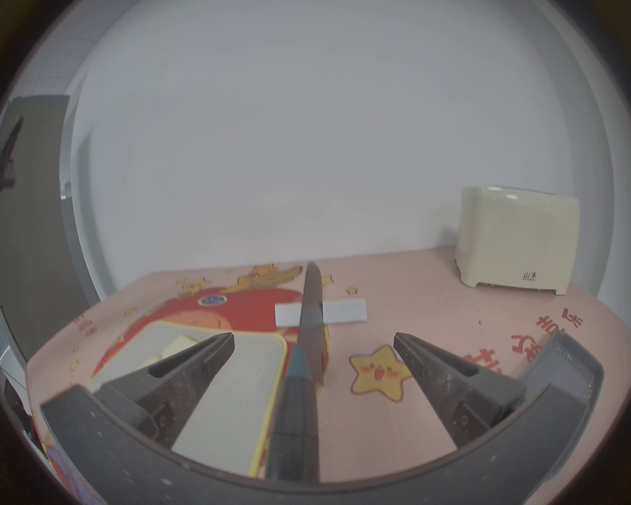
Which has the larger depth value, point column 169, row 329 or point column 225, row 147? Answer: point column 225, row 147
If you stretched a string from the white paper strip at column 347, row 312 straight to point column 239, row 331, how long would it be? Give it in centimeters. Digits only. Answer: 14.5
